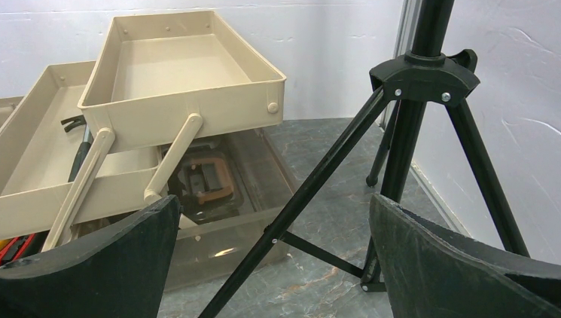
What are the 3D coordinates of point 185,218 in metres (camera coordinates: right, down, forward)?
(-0.092, 0.058, 0.314)

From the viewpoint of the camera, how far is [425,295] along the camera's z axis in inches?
3.68

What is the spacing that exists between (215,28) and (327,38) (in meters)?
0.222

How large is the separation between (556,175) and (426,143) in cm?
25.0

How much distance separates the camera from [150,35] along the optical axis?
0.565 m

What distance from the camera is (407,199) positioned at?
50.2 centimetres

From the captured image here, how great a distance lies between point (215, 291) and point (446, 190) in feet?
1.308

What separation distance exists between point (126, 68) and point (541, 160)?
53.3cm

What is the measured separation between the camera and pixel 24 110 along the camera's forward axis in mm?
409

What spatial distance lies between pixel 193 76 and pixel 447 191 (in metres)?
0.434

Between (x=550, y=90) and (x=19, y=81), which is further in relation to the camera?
(x=19, y=81)

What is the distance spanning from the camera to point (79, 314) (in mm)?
74

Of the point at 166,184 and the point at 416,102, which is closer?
the point at 416,102

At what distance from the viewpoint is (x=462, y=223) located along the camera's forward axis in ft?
1.632

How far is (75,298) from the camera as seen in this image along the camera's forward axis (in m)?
0.073

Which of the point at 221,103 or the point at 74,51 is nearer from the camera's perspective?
the point at 221,103

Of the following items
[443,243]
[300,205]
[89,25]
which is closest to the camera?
[443,243]

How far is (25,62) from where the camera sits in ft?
2.025

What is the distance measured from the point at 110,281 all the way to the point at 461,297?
0.295 feet

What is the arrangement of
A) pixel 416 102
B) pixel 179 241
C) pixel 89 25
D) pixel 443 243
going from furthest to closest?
pixel 89 25
pixel 179 241
pixel 416 102
pixel 443 243

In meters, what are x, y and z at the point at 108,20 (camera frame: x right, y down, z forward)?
(-0.317, -0.254, 0.594)

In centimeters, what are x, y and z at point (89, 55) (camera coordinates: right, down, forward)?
(-36.8, -20.0, 62.3)

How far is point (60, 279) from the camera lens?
0.223 feet
